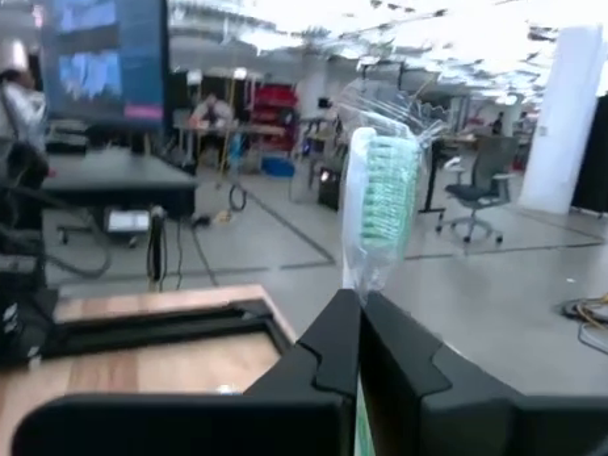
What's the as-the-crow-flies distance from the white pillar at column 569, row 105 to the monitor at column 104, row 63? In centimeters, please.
Around 540 cm.
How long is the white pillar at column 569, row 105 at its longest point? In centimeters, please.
That's around 213 cm.
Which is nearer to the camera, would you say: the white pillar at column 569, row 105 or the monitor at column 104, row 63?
It's the monitor.
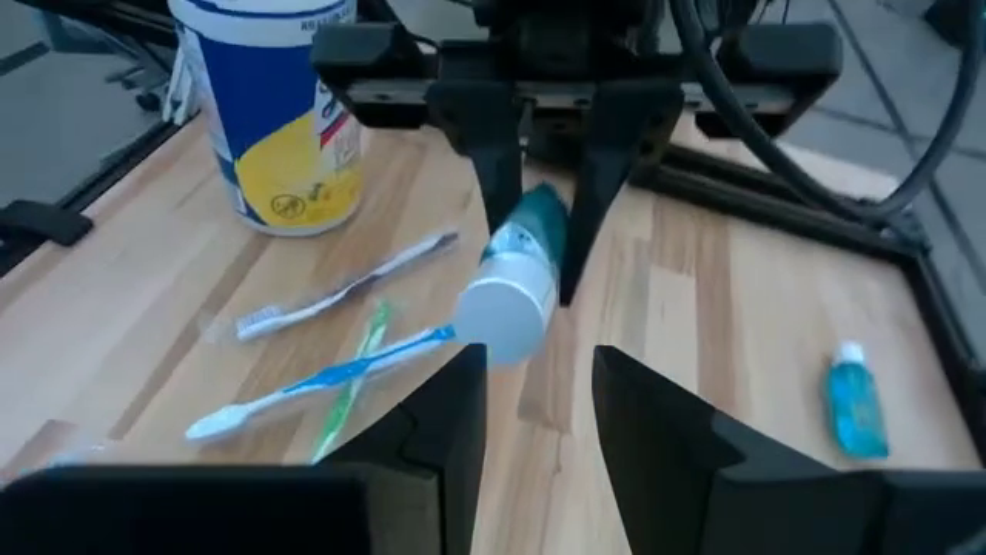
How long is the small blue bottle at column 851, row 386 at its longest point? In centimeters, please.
That's around 9 cm.
